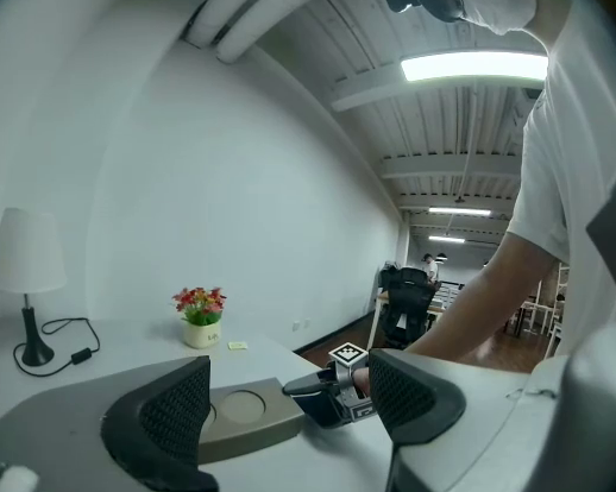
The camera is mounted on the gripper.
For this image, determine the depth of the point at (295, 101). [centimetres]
133.7 centimetres
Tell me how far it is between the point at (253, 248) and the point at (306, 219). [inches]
23.4 inches
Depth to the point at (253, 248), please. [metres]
1.192 metres
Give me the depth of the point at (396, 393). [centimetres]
6.0 centimetres
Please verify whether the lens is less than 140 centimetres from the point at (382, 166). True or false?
False
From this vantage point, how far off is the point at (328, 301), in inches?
81.0 inches
